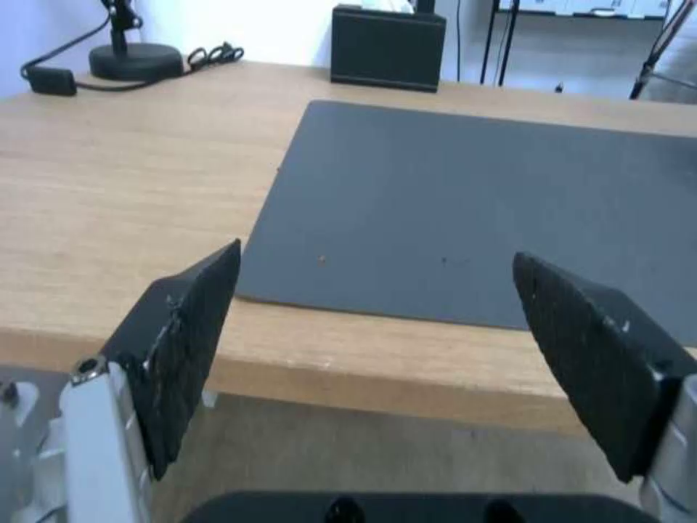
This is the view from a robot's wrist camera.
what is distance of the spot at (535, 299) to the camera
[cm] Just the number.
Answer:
11.1
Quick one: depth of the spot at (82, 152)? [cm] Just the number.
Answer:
37.0
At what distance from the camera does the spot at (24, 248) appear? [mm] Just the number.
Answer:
248
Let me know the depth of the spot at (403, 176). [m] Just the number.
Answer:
0.367
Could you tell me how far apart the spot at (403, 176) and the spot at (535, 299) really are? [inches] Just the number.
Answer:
10.5
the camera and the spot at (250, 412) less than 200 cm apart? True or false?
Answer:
true
